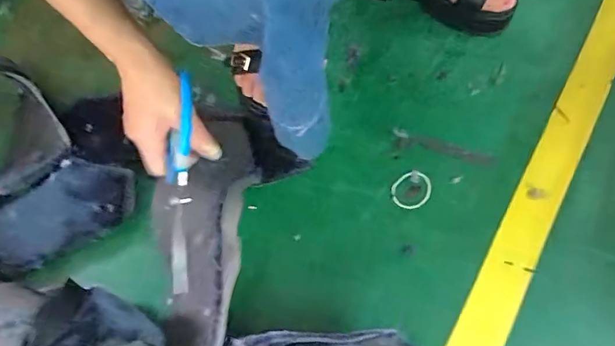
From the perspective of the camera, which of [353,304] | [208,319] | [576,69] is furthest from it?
[576,69]

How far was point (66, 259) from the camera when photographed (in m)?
0.49

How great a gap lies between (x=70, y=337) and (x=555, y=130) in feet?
1.80

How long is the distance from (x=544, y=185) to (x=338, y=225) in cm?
24.2

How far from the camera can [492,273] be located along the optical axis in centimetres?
47.2

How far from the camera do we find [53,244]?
1.636ft

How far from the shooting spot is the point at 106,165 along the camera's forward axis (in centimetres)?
52.4

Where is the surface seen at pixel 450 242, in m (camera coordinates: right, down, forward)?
(0.159, 0.076, 0.486)

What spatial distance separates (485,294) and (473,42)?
32.9 centimetres

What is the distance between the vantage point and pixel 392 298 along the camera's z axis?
472 millimetres

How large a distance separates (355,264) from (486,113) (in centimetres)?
24.9

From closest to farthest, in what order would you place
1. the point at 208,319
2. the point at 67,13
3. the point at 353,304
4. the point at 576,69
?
the point at 67,13 → the point at 208,319 → the point at 353,304 → the point at 576,69

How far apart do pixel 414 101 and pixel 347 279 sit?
0.778ft

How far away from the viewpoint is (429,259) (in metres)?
0.48

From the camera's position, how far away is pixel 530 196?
0.50 meters

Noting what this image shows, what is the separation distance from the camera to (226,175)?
18.69 inches

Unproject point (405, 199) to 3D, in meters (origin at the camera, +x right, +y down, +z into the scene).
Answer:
(0.114, 0.030, 0.508)

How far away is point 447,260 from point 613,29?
0.40m

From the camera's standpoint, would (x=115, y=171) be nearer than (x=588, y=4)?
Yes

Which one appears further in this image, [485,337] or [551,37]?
[551,37]

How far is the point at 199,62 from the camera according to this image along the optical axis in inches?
24.07

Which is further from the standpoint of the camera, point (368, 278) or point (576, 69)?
point (576, 69)

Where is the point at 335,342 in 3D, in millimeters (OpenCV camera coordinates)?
(24, 146, 388)
